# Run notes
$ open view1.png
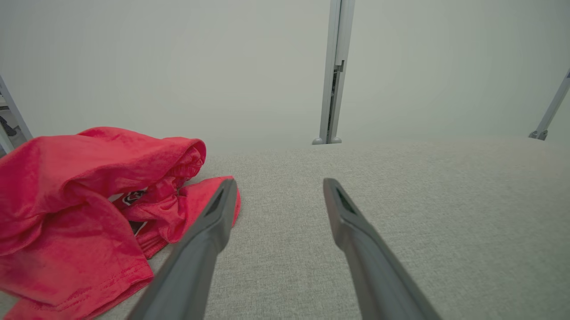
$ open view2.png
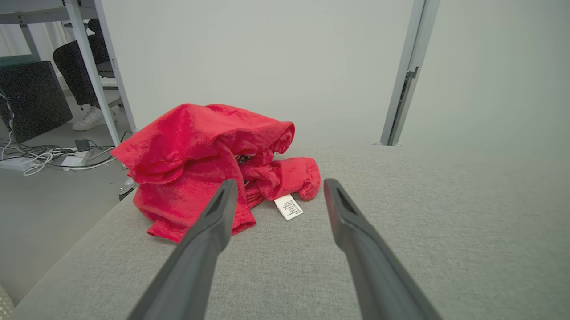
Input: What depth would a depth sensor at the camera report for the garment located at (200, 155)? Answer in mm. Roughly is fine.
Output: 229
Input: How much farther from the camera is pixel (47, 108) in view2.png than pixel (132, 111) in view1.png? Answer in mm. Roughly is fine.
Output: 727
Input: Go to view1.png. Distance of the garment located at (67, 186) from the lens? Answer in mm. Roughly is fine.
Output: 154
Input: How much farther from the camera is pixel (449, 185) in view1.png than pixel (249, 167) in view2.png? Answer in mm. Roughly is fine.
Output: 49
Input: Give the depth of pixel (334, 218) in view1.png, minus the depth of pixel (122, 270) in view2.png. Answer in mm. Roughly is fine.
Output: -122
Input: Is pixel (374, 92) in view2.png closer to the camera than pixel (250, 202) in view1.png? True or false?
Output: False
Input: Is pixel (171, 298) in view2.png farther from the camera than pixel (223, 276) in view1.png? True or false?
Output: False
